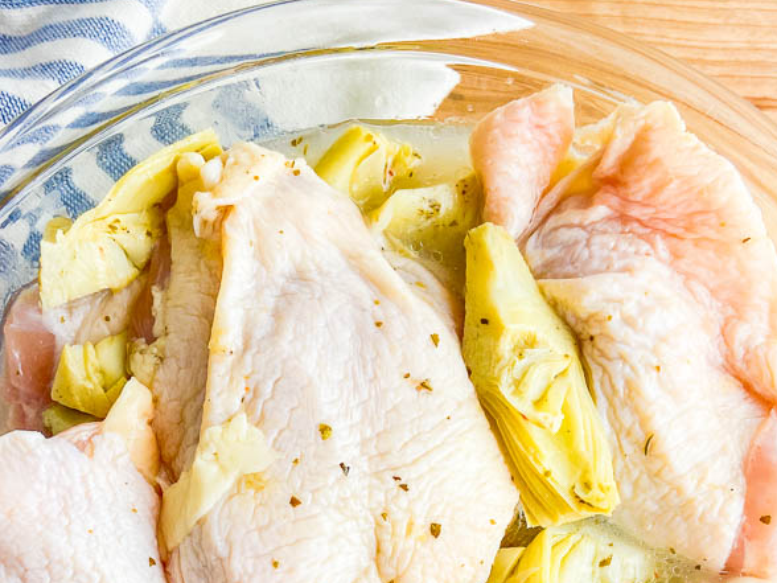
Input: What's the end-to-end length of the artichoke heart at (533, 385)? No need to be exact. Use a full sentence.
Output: Measured along its longest side, the artichoke heart at (533, 385) is about 77 millimeters.
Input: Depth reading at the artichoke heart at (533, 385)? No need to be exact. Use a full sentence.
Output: The depth of the artichoke heart at (533, 385) is 431 millimeters.
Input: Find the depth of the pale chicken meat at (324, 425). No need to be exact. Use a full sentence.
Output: The estimated depth of the pale chicken meat at (324, 425) from the camera is 426 millimeters.
